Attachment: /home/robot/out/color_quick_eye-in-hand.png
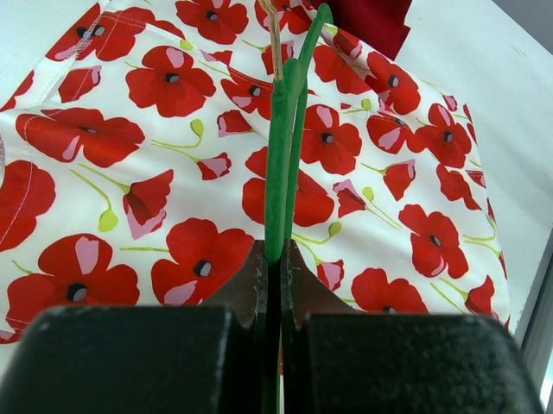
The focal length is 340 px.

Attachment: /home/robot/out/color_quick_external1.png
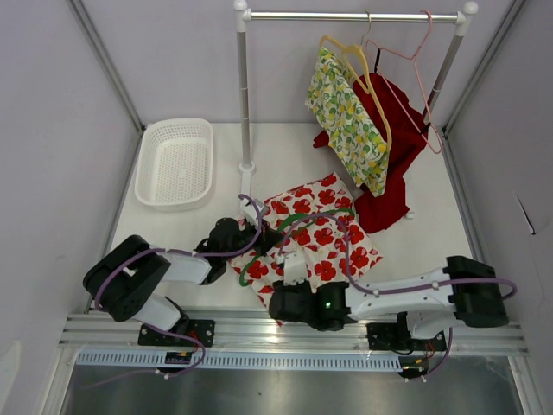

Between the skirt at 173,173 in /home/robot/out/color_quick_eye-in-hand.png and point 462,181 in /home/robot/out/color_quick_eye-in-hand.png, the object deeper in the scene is point 462,181 in /home/robot/out/color_quick_eye-in-hand.png.
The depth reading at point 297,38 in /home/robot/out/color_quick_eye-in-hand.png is 0.294 m.
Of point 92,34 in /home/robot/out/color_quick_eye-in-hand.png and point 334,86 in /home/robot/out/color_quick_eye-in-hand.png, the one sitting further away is point 334,86 in /home/robot/out/color_quick_eye-in-hand.png.
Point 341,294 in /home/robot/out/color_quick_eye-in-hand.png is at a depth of 0.216 m.
